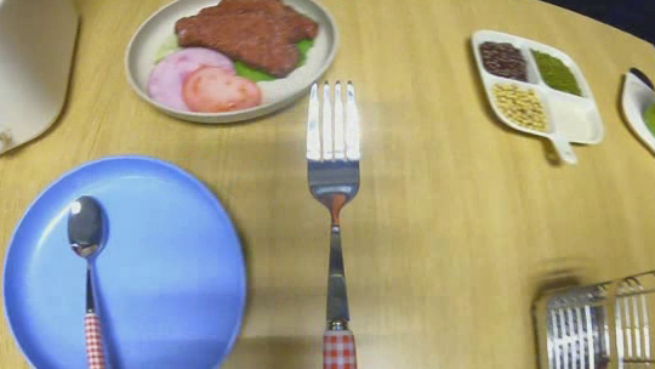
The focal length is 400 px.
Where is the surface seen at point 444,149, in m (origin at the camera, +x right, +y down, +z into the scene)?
(0.106, -0.038, 0.352)

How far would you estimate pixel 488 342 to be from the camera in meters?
0.276

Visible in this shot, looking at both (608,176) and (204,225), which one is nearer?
(204,225)

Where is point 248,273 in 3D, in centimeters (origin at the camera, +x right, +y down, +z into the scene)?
(-6.0, 7.4, 28.3)

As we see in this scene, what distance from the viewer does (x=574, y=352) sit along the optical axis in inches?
9.49

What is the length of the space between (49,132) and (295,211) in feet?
0.891

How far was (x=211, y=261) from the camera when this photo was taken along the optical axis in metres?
0.276

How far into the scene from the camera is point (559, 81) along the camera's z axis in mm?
400

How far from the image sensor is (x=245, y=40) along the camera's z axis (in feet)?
1.173

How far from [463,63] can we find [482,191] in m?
0.178

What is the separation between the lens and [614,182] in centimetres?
36.5

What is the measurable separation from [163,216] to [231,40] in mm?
203

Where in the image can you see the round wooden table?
[431, 278]

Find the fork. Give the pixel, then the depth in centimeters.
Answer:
(335, 193), 17.7 centimeters

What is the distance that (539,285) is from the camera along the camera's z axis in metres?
0.303

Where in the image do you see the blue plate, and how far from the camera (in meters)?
(163, 278), 0.270 meters

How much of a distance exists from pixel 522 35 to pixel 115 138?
1.620 feet

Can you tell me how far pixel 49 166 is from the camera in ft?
1.023

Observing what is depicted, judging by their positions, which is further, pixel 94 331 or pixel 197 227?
pixel 197 227

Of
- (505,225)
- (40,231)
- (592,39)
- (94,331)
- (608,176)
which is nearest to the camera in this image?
(94,331)
